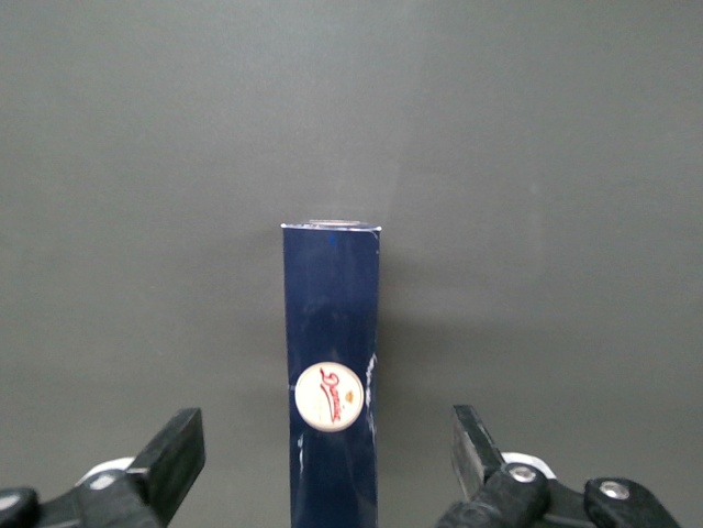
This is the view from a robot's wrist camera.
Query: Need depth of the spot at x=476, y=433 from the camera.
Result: 12.3 centimetres.
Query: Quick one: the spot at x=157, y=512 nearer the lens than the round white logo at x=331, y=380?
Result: Yes.
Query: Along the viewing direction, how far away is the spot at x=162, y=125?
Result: 29.5 centimetres.
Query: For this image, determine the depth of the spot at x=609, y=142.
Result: 30.3 centimetres.
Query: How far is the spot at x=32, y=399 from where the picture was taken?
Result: 31.9 centimetres.
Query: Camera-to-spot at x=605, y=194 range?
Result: 30.8 centimetres.
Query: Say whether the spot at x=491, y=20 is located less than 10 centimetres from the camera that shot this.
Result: No.
